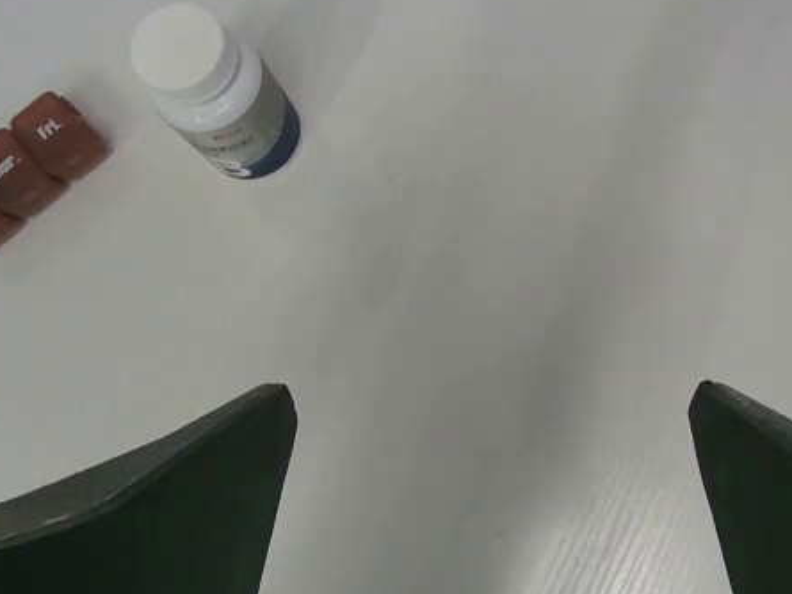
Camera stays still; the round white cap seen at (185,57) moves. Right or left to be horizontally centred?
right
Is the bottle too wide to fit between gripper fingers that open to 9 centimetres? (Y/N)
N
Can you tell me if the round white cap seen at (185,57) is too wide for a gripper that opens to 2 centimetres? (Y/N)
Y
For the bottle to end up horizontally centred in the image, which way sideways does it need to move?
right
